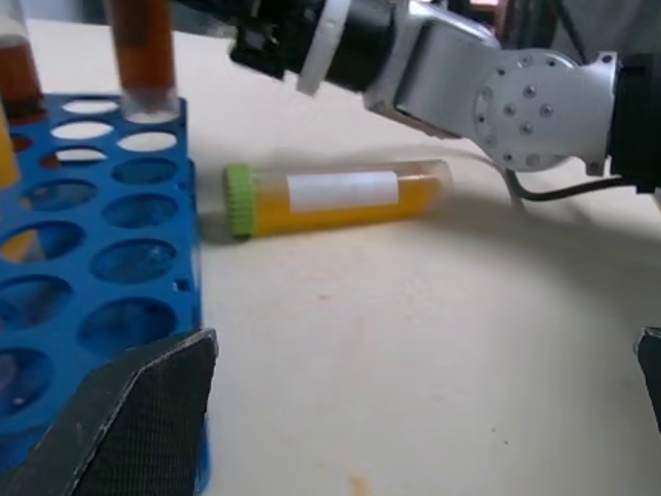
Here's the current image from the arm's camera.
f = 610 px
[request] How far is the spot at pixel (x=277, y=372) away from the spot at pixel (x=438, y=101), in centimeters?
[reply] 17
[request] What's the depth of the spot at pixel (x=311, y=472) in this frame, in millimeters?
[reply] 189
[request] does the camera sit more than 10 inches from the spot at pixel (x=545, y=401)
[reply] No
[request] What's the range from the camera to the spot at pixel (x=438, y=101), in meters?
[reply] 0.31
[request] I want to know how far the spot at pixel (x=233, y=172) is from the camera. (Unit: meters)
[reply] 0.30
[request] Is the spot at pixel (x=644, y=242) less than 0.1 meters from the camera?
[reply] No
